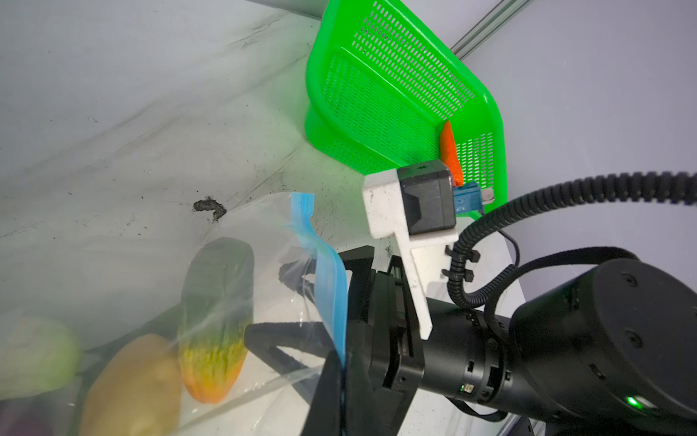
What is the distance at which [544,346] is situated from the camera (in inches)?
5.11

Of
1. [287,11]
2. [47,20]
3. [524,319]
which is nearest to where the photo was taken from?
[524,319]

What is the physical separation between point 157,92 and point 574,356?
1.291ft

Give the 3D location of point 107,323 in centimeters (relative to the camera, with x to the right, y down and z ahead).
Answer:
(-20.4, 8.4, 21.7)

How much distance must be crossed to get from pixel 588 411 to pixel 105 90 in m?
0.431

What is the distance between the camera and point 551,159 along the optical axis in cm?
56.6

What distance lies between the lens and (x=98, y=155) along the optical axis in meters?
0.239

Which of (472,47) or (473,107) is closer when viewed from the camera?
(473,107)

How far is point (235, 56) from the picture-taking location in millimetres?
338

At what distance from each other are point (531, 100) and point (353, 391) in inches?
27.64

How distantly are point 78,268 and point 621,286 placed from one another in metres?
0.361

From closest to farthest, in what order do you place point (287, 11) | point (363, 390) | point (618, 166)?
point (363, 390)
point (287, 11)
point (618, 166)

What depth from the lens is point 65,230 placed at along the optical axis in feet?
0.709

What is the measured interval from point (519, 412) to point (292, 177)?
30.2 centimetres

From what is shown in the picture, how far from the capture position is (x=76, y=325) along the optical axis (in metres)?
0.207

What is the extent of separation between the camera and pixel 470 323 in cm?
16.9

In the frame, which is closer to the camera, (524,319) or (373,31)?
(524,319)

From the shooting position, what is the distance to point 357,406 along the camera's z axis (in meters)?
0.068

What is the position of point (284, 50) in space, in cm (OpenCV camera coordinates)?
(-9.5, -22.9, 38.1)

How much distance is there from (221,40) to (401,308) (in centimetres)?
37.2

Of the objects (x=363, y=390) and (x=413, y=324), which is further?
(x=413, y=324)

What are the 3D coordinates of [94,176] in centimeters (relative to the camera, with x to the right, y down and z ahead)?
(-23.3, -3.6, 23.5)

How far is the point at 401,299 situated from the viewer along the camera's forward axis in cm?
16.9
